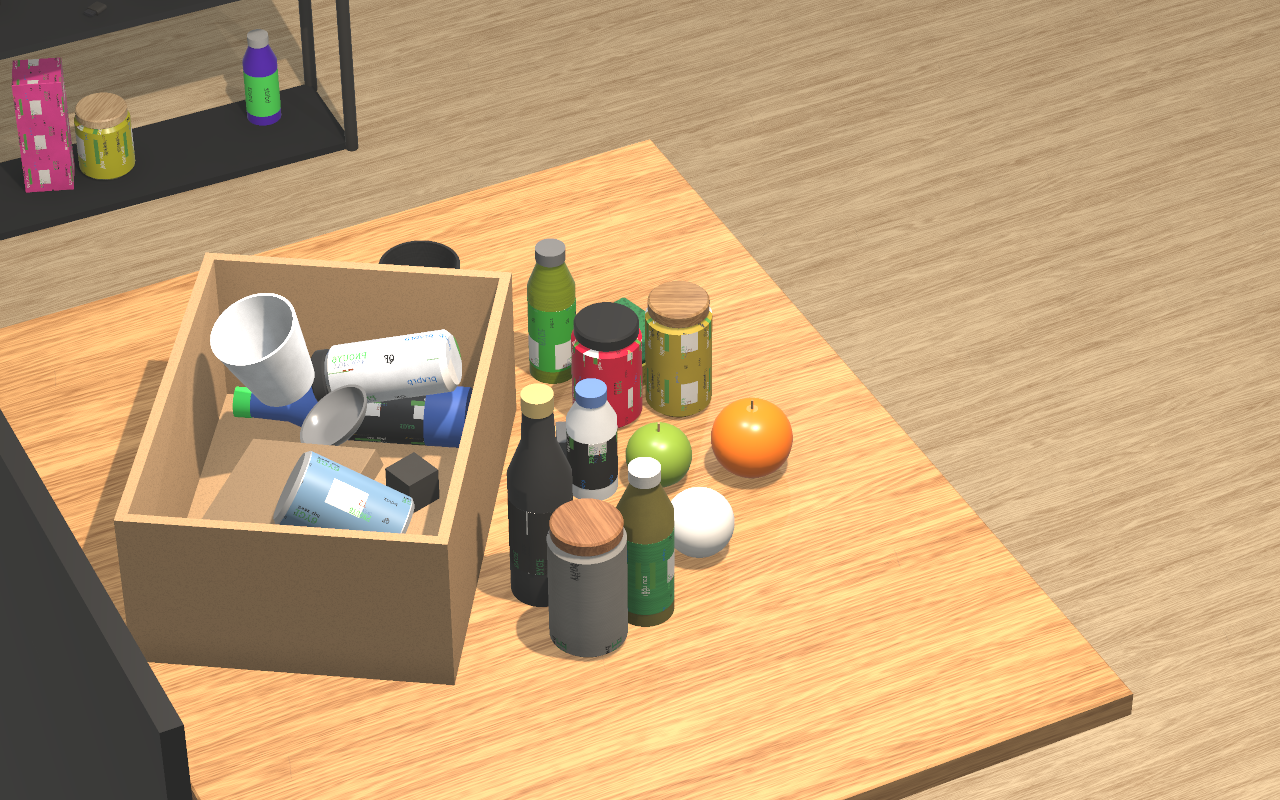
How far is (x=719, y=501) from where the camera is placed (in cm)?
353.5

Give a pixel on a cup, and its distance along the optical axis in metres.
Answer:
(264, 348), 3.619 metres

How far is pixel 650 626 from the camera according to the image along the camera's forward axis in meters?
3.490

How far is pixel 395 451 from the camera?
368.5 cm

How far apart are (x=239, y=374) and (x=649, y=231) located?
1.933 feet

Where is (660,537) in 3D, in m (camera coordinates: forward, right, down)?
(3.427, 0.019, 0.125)

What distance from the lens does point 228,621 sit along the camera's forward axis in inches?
134.38

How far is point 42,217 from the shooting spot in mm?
5220

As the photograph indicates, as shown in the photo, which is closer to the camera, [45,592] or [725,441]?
[45,592]

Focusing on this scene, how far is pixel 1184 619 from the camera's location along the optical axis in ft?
15.035

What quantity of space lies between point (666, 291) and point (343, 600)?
0.504 m

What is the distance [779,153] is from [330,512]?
2.074 metres

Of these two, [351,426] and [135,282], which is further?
[135,282]

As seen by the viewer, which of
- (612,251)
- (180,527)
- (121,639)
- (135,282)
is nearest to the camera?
(121,639)

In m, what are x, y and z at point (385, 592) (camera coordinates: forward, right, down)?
(3.369, -0.227, 0.172)

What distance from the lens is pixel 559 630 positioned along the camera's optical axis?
11.300 ft

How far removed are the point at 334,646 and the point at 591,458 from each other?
1.101 feet

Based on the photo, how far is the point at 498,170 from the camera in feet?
17.455
